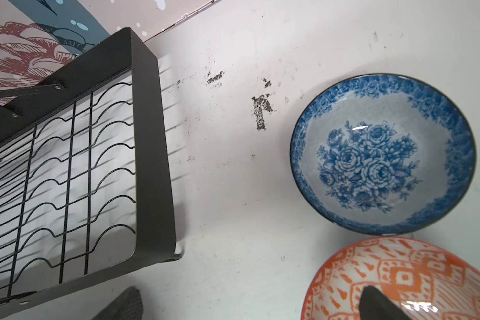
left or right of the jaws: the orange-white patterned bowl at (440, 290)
Right.
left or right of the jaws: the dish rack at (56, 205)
Left.
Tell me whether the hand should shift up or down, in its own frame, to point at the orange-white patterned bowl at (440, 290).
Down.
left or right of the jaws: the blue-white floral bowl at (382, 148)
Right.
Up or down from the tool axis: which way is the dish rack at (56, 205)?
Down.
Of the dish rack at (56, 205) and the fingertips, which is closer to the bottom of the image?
The fingertips.
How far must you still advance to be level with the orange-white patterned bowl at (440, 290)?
3.5 cm.
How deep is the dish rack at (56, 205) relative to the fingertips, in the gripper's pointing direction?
19.1 cm.
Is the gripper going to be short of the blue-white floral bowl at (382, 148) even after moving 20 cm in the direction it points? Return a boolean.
False
